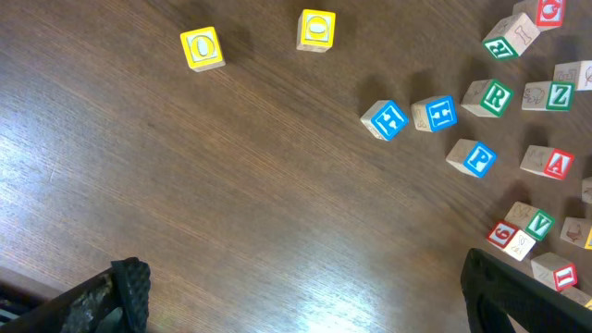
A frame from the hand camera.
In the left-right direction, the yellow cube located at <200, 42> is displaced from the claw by 8.4 cm left.
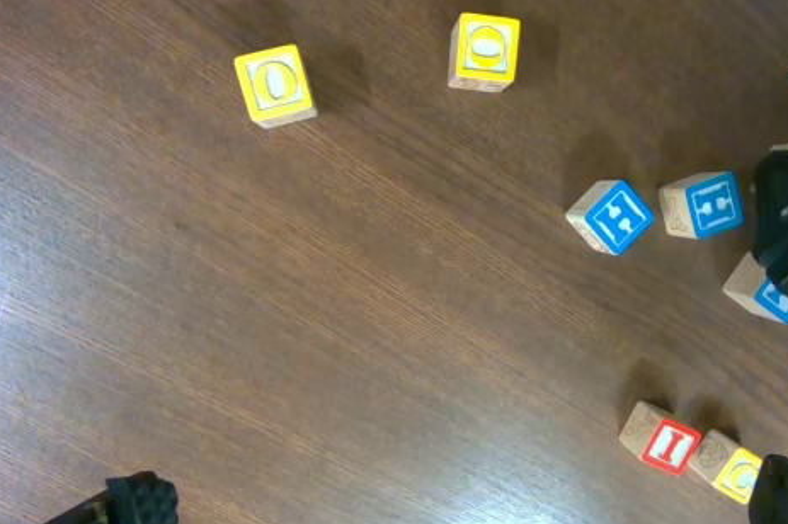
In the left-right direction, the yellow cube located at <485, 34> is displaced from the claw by 2.0 cm right.
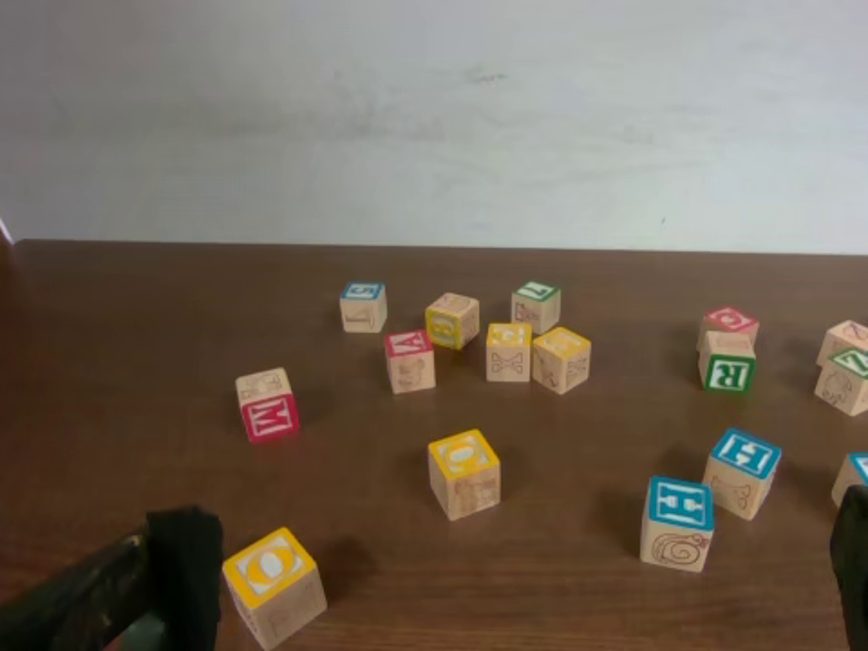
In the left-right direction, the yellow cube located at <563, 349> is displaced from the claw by 3.7 cm right.
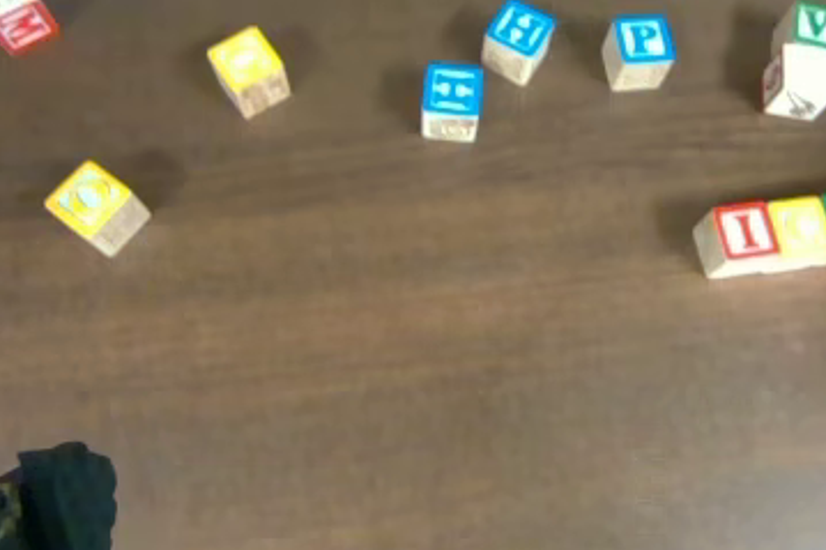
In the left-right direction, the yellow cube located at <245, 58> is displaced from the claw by 12.4 cm left.
